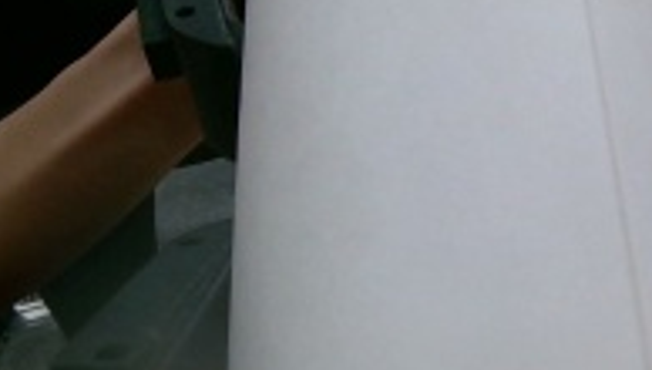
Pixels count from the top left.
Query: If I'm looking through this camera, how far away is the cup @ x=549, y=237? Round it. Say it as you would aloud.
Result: five centimetres
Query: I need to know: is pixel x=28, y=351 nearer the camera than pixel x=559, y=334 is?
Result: no
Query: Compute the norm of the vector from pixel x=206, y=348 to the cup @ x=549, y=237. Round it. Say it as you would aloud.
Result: four centimetres
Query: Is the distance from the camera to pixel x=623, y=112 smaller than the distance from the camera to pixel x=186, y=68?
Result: yes
